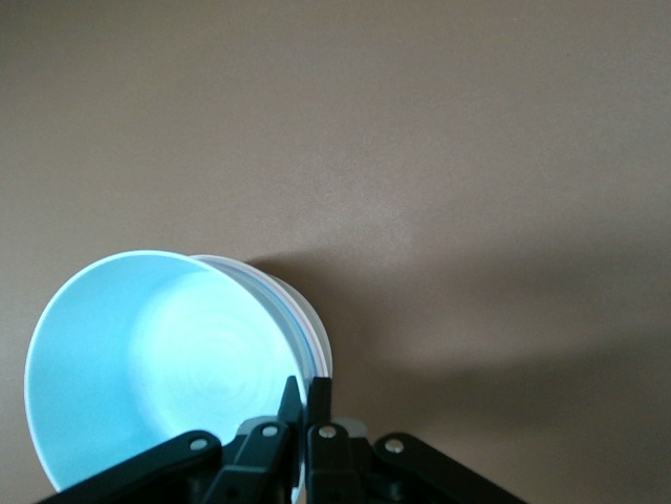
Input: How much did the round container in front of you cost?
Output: I can't tell its price from a photo.
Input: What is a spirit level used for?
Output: It is used to check whether a surface is perfectly horizontal or vertical.
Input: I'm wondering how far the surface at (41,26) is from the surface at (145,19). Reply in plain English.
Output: Approximately 8.2 cm.
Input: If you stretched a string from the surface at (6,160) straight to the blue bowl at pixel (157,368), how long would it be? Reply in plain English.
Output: Close to 20.3 cm.
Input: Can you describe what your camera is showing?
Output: I see a stack of round, nested containers with a light blue one on top, with black gripper fingers at its edge, against a plain brownish-grey surface.
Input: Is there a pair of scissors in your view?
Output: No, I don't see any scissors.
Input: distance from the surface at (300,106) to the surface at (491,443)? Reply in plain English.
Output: approx 20.2 cm
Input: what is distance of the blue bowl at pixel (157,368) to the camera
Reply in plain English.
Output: I'd estimate 19.7 cm.
